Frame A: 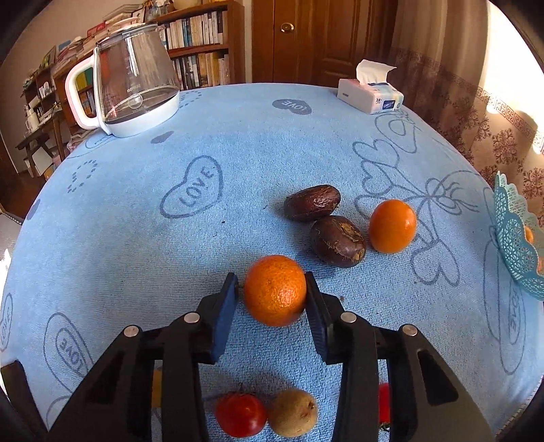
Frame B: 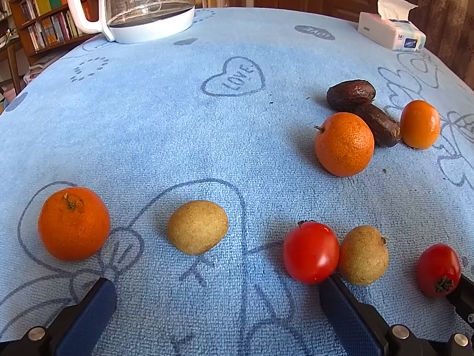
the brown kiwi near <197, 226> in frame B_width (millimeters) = 27
